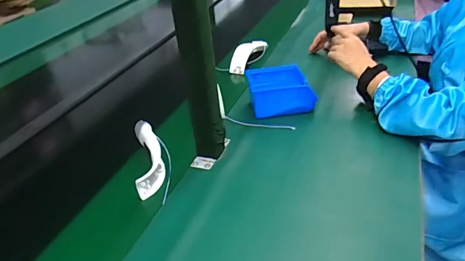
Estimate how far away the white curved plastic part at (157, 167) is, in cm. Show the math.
Edges: (143, 120), (144, 200)
Real size ≈ 15.1 cm
Size in the image = √((144 − 143)² + (200 − 120)²) = 80 px
Focal length ≈ 390 px
Depth = focal length × real size / size in the image = 390 × 15.1 / 80 = 73.6 cm
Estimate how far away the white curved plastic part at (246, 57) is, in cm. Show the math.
Edges: (229, 72), (262, 40)
Real size ≈ 13.4 cm
Size in the image = √((262 − 229)² + (72 − 40)²) = 46 px
Depth = focal length × real size / size in the image = 390 × 13.4 / 46 = 113.6 cm
